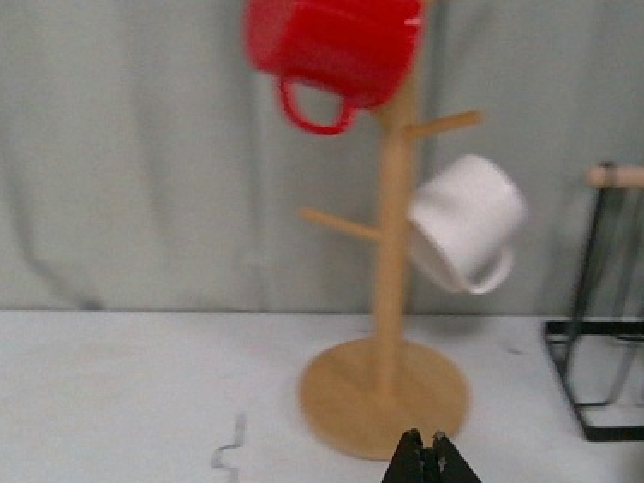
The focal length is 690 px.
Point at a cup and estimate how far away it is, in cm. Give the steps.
Pixel: (333, 21)
Endpoints: (246, 17), (410, 65)
Span in pixels = sqrt((410 - 246)^2 + (65 - 17)^2) = 171 px
True span ≈ 8.8 cm
Distance = focal length * true span / span in pixels = 690 * 8.8 / 171 = 35.5 cm
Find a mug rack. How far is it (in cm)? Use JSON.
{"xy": [636, 321], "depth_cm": 58.4}
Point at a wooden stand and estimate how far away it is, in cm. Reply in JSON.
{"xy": [377, 386], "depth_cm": 49.4}
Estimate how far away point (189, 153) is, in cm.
49.7
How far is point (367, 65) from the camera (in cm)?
34.1
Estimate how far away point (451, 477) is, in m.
0.087
